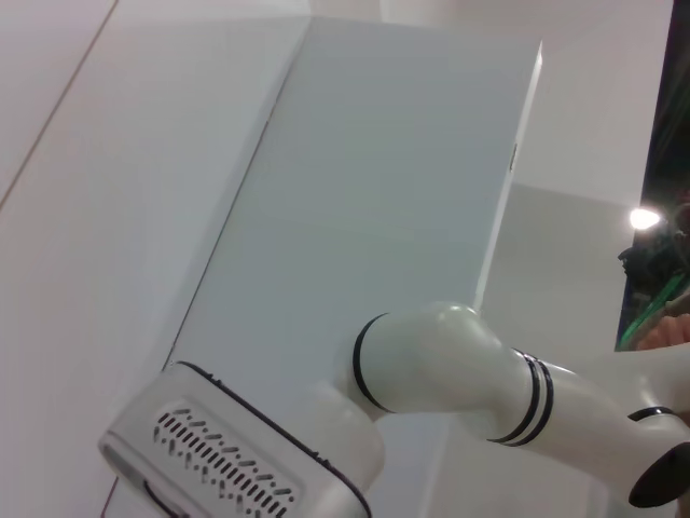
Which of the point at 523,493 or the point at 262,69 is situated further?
the point at 523,493

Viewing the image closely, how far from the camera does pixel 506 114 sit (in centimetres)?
104.2

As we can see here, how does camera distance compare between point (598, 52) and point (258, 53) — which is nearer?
point (258, 53)

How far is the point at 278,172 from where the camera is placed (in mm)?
1063

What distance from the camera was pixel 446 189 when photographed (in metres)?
1.002

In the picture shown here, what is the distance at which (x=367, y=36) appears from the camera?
1157 mm

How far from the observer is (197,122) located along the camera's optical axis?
35.53 inches

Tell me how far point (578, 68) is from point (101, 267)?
2.112 m

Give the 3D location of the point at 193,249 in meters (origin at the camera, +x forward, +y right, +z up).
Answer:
(0.962, -0.211, 0.017)

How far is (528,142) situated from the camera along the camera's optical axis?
2.294 m

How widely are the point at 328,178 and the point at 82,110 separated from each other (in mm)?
441

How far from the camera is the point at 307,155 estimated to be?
3.504 feet

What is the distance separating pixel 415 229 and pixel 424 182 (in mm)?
82

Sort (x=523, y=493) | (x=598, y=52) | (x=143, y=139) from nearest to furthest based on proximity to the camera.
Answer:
1. (x=143, y=139)
2. (x=523, y=493)
3. (x=598, y=52)

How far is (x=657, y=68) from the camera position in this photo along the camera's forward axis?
2.342 meters

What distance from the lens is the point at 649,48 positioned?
7.822 feet

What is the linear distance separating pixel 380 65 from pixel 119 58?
525mm

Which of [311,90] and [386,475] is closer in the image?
[386,475]

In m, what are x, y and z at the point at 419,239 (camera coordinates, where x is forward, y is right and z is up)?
(0.972, 0.122, 0.034)

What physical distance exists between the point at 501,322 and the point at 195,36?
145.3 cm

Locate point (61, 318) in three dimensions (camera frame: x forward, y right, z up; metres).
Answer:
(0.709, -0.296, -0.061)

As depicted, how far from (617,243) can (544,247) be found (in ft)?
0.716

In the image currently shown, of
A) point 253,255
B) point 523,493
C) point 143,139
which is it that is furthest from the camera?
point 523,493
